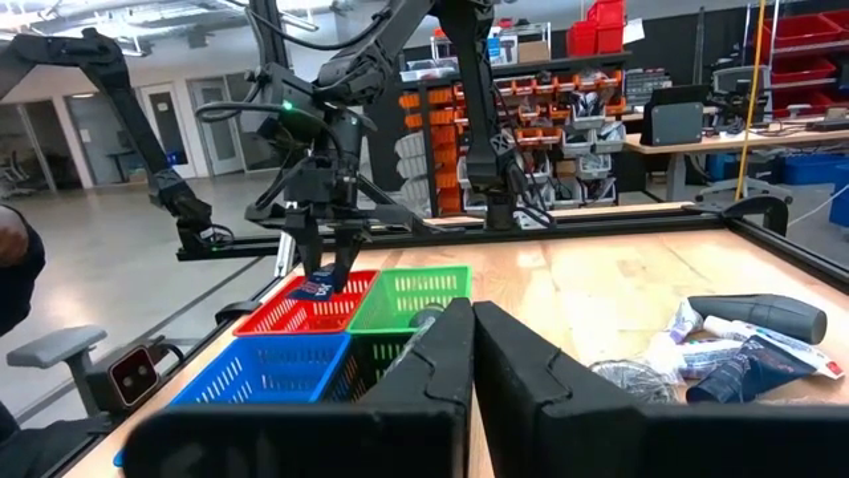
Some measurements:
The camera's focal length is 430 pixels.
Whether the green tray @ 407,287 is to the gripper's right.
no
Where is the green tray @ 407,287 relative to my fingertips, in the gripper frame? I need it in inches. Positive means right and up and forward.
(-1.4, -7.2, 14.7)
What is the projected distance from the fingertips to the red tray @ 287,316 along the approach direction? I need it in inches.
13.7
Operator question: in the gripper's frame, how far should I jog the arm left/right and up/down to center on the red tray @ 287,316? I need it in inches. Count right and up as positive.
(-7.0, -8.2)
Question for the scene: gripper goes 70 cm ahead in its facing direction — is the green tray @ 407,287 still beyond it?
no
